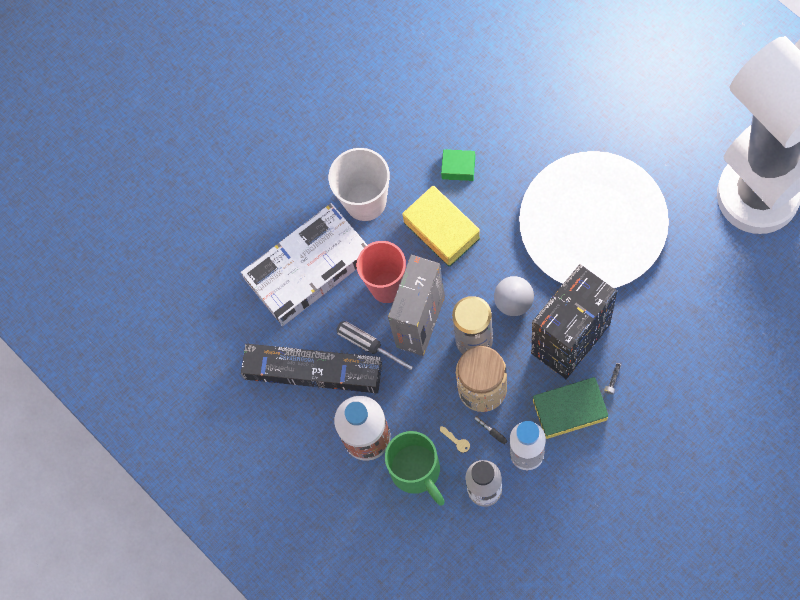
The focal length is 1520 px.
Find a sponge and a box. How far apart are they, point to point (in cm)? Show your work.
Sponge: at (570, 407), depth ≈ 211.3 cm
Box: at (311, 368), depth ≈ 214.5 cm
Gap in the image plane ≈ 36.5 cm
Depth gap = 214.5 - 211.3 = 3.2 cm
Total distance = √(gap in the image plane² + depth gap²) = √(36.5² + 3.2²) = 36.6 cm
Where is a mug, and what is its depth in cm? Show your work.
Location: (414, 464)
Opposite edges: (408, 431), (416, 493)
Apparent span = √((416 - 408)² + (493 - 431)²) = 63 px
Actual span ≈ 8.7 cm
Depth = focal length × actual span / apparent span = 1520 × 8.7 / 63 = 209.9 cm
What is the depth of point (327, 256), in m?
2.192
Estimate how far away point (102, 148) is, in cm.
231.2
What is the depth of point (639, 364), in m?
2.151
